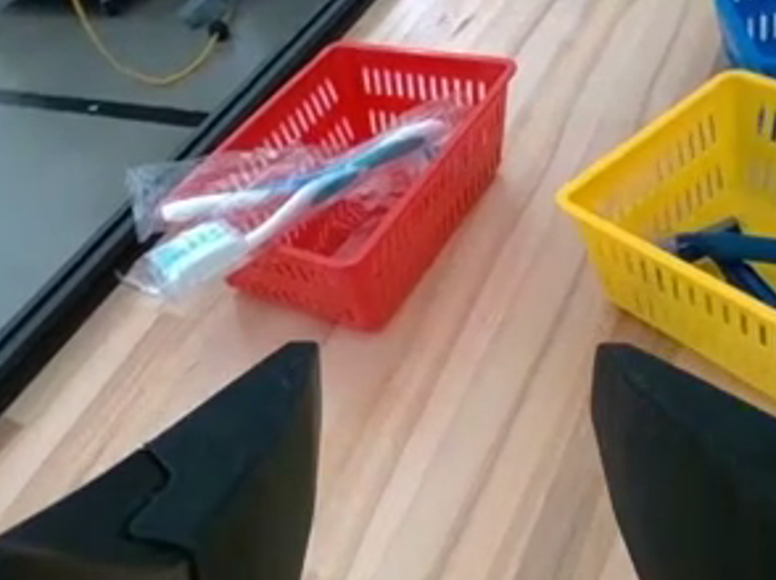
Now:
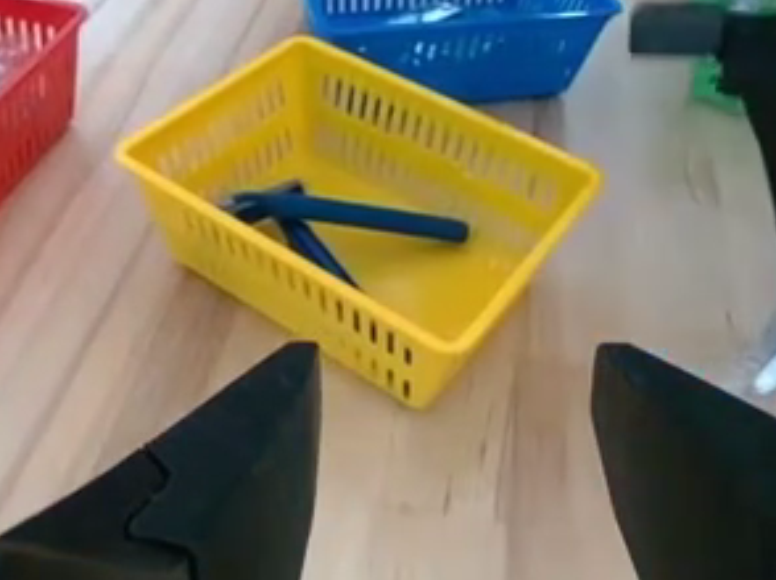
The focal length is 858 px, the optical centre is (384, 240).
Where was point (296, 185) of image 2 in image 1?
[733, 224]
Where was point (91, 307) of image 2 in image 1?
[530, 345]
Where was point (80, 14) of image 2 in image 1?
[509, 68]
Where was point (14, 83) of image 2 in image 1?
[458, 137]
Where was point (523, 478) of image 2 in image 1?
out of view
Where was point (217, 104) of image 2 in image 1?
[651, 145]
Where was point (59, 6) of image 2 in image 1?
[490, 63]
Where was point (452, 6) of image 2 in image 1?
out of view
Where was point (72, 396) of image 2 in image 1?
[520, 431]
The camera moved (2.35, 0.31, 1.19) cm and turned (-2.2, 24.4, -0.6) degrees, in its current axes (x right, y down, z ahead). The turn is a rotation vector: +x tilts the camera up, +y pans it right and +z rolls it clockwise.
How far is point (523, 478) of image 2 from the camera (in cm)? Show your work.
Match in image 1: out of view, so can't triangulate
Estimated depth ≈ 29.4 cm
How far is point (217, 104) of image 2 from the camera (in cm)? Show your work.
Match in image 1: (651, 145)
Lens distortion: small
With the camera's turn undone = (651, 145) rotated by (2.2, -24.4, 0.6) degrees = (278, 116)
Parallax in x = 278 − 217 = 61 px
Pixels from centre = 278 − 384 = -106 px
Depth = (focal length × move right − pixels from centre × move ahead) / parallax = (858 × 2.35 − (-106) × 1.19) / 61 = (2016.3 − (-126.14)) / 61 = 2142.44 / 61 = 35.1 cm
